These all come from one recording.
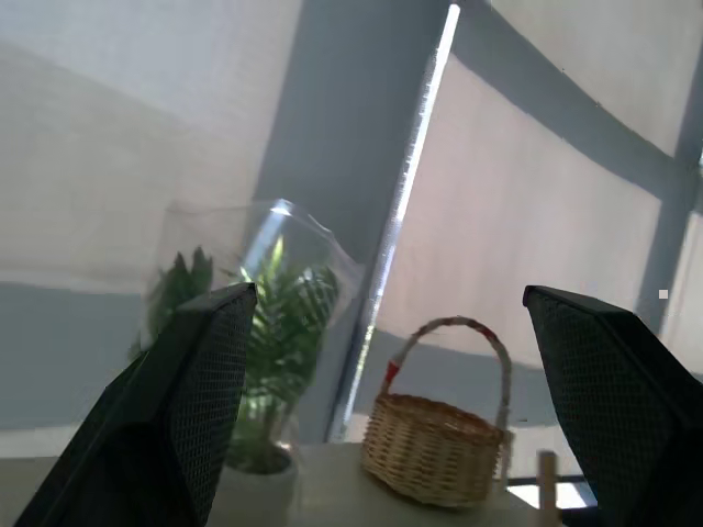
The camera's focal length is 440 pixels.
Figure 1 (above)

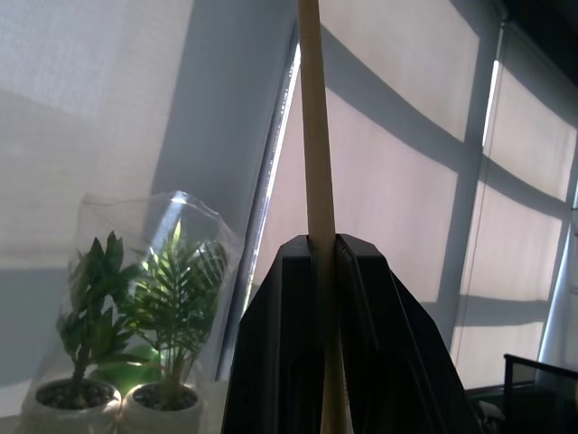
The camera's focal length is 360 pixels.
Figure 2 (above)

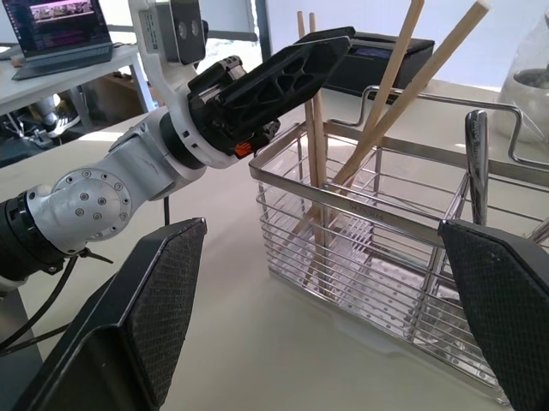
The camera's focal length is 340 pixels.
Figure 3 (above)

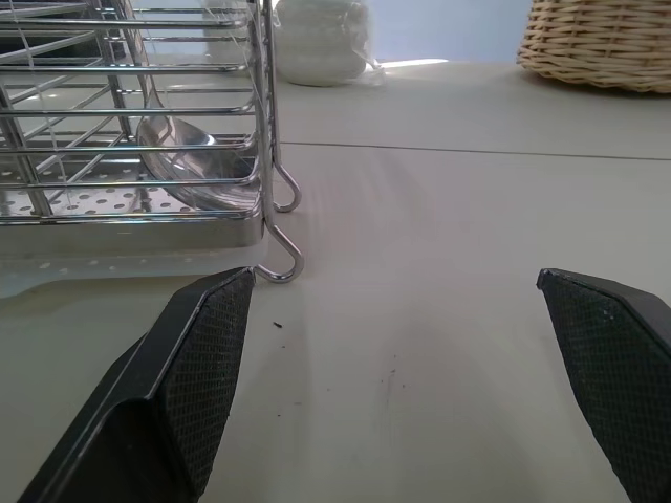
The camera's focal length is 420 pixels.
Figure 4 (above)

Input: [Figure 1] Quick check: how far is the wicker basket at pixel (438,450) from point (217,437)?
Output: 0.559 m.
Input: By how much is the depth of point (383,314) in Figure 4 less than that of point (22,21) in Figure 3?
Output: 1.018 m.
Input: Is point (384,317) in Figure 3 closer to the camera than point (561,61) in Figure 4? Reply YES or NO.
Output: YES.
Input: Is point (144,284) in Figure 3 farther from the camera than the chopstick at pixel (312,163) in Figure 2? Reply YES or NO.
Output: NO.
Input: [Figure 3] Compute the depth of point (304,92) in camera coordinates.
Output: 0.192 m.
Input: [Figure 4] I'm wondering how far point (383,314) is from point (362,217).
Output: 0.066 m.
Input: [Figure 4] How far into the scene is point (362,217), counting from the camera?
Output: 0.190 m.
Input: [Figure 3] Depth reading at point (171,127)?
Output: 0.234 m.
